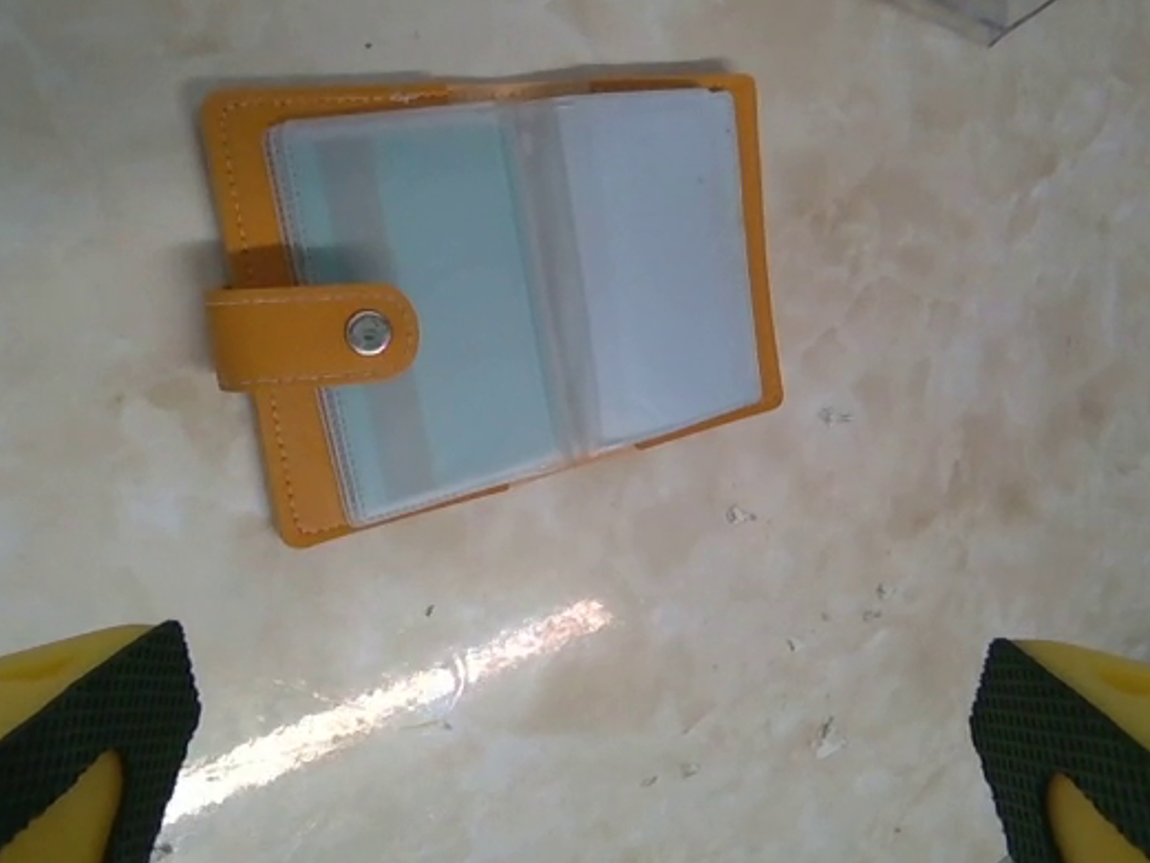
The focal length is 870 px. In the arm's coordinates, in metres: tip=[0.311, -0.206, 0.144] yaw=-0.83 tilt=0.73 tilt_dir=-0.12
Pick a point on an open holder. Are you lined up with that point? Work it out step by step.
Open holder: pixel (755, 243)
Going straight down, the gripper lands at: (278, 508)
Gap right in the picture ≈ 0.139 m
Gap up in the picture ≈ 0.069 m
Picture right, in the arm's axes = (cos(yaw), sin(yaw)) = (cos(-0.83), sin(-0.83)) = (0.675, -0.738)
Picture up, in the arm's axes = (-sin(yaw), cos(yaw)) = (0.738, 0.675)
Move = gap right × picture right + gap up × picture up = 0.139 × (0.675, -0.738) + 0.069 × (0.738, 0.675) = (0.145, -0.056) m
New position = tip + move = (0.311, -0.206) + (0.145, -0.056) = (0.456, -0.262) m
Length of the move = √(0.145² + (-0.056)²) = 0.155 m
Lined up (within 0.02 m)? 0.155 ≥ 0.02, so no
